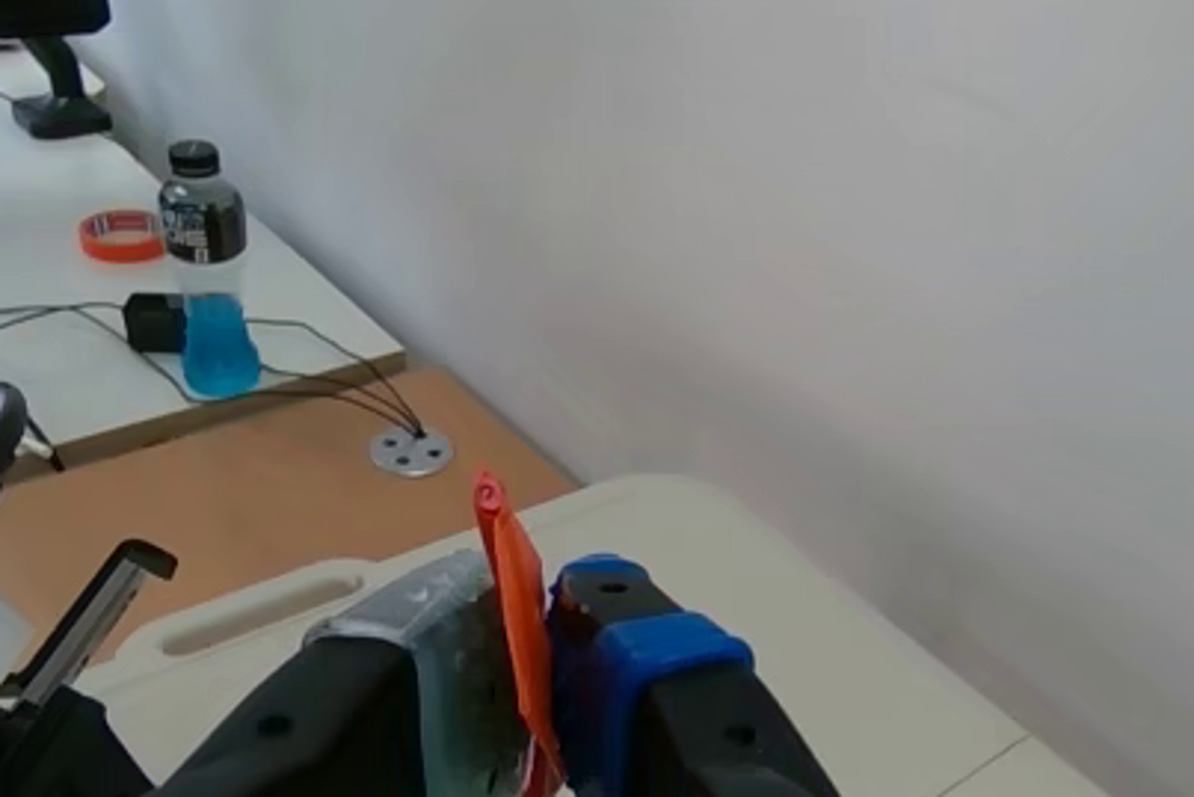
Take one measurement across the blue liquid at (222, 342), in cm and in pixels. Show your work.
Actual size ~ 9.2 cm
Opposite edges: (222, 294), (222, 395)
Apparent size = 395 - 294 = 101 px
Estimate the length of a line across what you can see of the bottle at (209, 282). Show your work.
Actual size ~ 23.1 cm
Opposite edges: (195, 139), (220, 395)
Apparent size = sqrt((220 - 195)**2 + (395 - 139)**2) = 257 px
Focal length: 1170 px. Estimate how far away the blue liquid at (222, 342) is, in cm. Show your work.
Depth = focal length * actual size / apparent size = 1170 * 9.2 / 101 = 106.6 cm
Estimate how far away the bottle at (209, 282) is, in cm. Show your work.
Depth = focal length * actual size / apparent size = 1170 * 23.1 / 257 = 105.2 cm
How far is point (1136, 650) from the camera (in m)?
0.664
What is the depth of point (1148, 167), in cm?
56.1
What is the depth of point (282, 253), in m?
1.297
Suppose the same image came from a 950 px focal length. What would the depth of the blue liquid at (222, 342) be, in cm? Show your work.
Depth = focal length * actual size / apparent size = 950 * 9.2 / 101 = 86.5 cm
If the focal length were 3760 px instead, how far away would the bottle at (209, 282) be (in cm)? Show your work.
Depth = focal length * actual size / apparent size = 3760 * 23.1 / 257 = 338.0 cm
